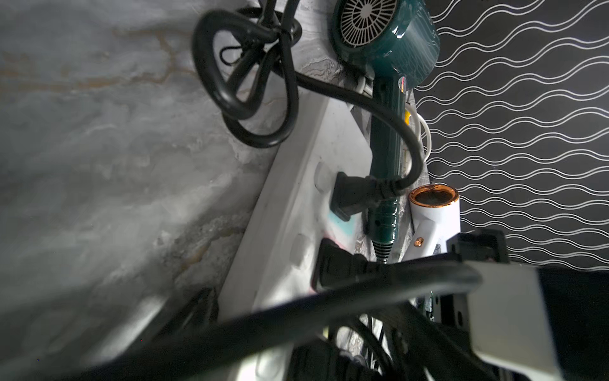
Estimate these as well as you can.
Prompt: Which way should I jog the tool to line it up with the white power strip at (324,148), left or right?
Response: Should be right.

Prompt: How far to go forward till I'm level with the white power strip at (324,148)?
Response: I'd say 6.0 centimetres.

